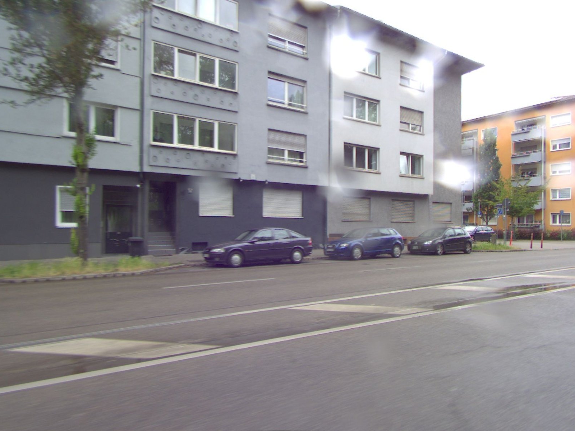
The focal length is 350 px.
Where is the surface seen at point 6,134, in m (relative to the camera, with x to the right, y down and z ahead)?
(-10.01, -2.77, 12.48)

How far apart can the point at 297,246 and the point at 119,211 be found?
36.6 ft

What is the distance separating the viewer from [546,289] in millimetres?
7725

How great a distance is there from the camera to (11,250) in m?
12.7

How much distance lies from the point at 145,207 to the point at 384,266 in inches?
406

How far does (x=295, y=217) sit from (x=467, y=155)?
44946 mm

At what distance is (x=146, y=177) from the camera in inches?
613

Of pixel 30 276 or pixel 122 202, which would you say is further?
pixel 122 202

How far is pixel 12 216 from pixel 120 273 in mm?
5904

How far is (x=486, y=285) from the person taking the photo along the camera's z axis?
807 cm

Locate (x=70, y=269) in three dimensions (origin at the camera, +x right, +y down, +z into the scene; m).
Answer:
(-6.20, 1.49, 9.99)

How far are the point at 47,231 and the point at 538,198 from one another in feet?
159

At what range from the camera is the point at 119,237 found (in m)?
15.9

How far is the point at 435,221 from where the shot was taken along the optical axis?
26.1 meters

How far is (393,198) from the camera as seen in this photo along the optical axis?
78.8 ft

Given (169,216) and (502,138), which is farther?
(502,138)

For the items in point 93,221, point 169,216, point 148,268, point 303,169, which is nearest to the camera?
point 148,268

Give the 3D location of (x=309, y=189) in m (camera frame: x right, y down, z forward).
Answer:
(1.28, -1.44, 20.23)

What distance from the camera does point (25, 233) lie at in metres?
12.9

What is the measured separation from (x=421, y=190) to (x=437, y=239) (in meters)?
7.06

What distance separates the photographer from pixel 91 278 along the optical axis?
9377mm

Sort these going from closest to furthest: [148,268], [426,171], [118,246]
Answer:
[148,268] < [118,246] < [426,171]

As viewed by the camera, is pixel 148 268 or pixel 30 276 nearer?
pixel 30 276
